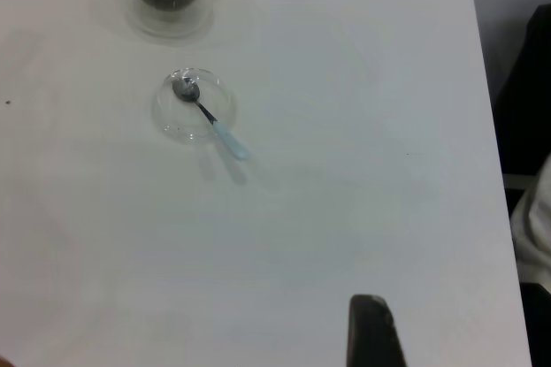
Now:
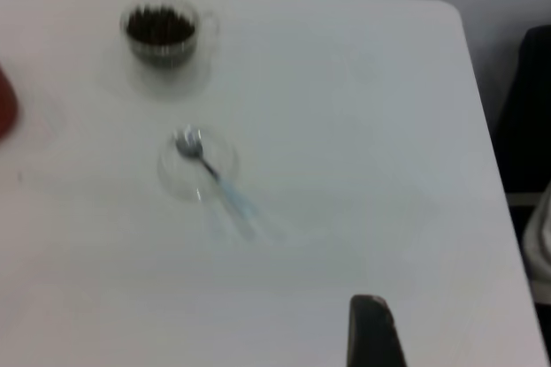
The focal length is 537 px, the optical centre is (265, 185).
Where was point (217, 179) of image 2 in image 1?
[212, 124]
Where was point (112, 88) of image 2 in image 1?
[111, 24]
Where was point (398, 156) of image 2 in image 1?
[398, 116]
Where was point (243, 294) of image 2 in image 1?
[231, 238]
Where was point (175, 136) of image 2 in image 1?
[172, 78]
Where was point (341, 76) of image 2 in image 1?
[347, 33]
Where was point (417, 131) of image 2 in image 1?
[419, 94]
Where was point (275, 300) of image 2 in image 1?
[263, 247]
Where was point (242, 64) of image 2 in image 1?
[247, 13]
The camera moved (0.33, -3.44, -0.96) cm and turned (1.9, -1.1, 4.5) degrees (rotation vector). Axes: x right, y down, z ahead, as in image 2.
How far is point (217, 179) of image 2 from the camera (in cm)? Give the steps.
In image 1: (212, 124)
Lens distortion: small
Without the rotation = (212, 124) rotated by (-1.9, 1.1, -4.5) degrees = (219, 146)
Parallax in y = 146 - 179 = -33 px
Pixels from centre = 146 - 185 = -39 px
Depth = (focal length * move down - pixels from centre * move ahead) / parallax = (537 * (-3.44) - (-39) * (-0.96)) / (-33) = (-1847.28 - 37.44) / (-33) = -1884.72 / (-33) = 57.1 cm
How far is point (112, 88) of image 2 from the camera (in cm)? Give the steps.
In image 1: (111, 24)
Lens distortion: small
Without the rotation = (111, 24) rotated by (-1.9, 1.1, -4.5) degrees = (112, 56)
Parallax in y = 56 - 88 = -32 px
Pixels from centre = 56 - 185 = -129 px
Depth = (focal length * move down - pixels from centre * move ahead) / parallax = (537 * (-3.44) - (-129) * (-0.96)) / (-32) = (-1847.28 - 123.84) / (-32) = -1971.12 / (-32) = 61.6 cm
